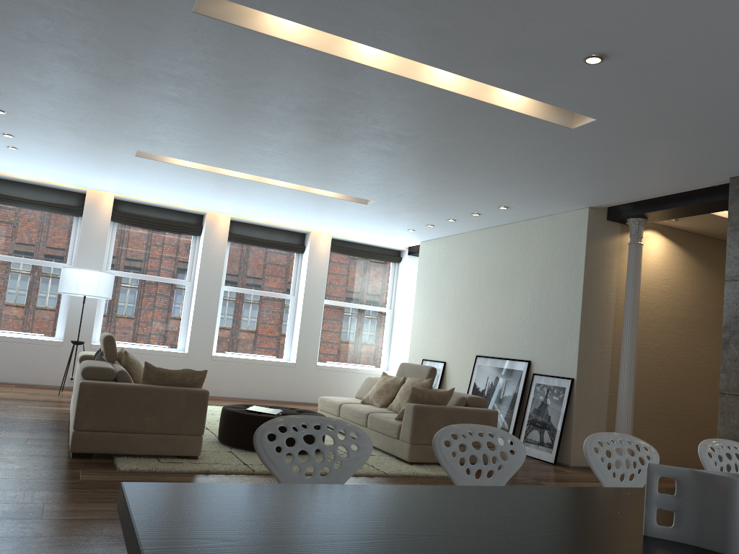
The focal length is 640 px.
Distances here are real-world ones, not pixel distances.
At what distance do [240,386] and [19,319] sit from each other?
351cm

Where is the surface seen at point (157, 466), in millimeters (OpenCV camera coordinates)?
(-1612, 1441, 4870)

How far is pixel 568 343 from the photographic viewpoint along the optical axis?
24.6 feet

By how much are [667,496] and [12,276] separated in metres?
10.2

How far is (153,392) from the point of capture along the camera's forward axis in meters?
5.16

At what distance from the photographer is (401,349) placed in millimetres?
11994

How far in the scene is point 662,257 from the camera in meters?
7.99

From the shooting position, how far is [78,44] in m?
4.55

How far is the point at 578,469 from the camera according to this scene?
7050 mm

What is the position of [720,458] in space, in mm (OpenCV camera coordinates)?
(3072, 1588, 5600)

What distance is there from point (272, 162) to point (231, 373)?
472cm

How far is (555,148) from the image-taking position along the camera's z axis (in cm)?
563

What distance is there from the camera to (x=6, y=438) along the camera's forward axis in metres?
5.37

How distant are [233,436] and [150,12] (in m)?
3.71

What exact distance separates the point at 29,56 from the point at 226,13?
190 centimetres

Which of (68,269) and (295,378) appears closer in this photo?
(68,269)

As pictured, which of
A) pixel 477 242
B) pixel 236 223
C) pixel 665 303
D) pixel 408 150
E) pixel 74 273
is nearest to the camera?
pixel 408 150

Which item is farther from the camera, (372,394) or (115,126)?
(372,394)

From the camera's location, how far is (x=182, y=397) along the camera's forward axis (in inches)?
207

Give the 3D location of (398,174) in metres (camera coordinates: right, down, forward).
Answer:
(0.31, -1.13, 7.01)

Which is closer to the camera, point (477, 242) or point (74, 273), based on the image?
point (74, 273)

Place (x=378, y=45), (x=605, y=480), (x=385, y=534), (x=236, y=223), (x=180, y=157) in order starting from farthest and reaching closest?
1. (x=236, y=223)
2. (x=180, y=157)
3. (x=378, y=45)
4. (x=605, y=480)
5. (x=385, y=534)

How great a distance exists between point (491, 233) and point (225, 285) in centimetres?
467
